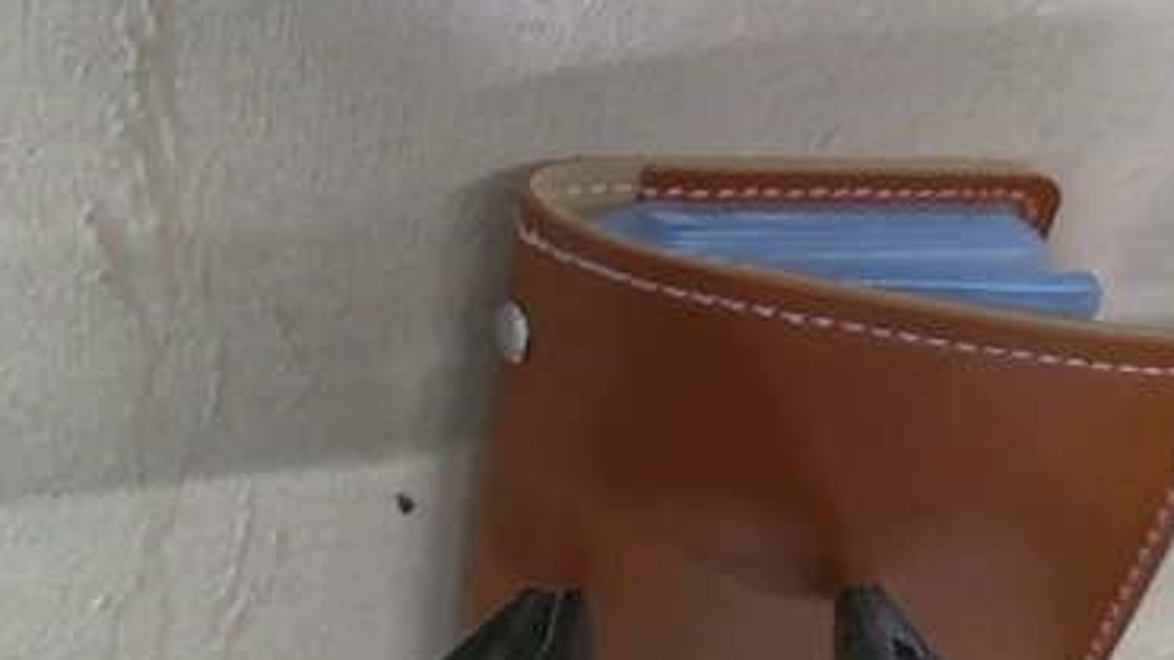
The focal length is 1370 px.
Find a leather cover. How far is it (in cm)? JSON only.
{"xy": [772, 436], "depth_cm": 14.1}
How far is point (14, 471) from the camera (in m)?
0.138
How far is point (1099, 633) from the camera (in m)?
0.159
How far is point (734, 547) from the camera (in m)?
0.149
